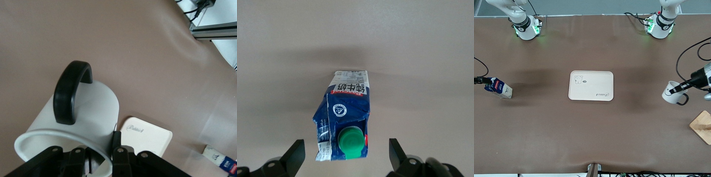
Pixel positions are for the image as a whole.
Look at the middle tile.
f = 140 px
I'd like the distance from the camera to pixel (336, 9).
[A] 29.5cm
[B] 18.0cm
A
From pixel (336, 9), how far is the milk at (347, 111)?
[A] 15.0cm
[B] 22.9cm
B
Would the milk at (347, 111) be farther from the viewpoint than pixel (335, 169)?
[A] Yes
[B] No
B
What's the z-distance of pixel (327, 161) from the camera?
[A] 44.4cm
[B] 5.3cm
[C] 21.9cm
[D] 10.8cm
A
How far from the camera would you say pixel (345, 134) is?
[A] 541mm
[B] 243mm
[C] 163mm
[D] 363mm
C
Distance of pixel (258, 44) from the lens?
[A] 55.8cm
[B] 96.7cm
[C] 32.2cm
C
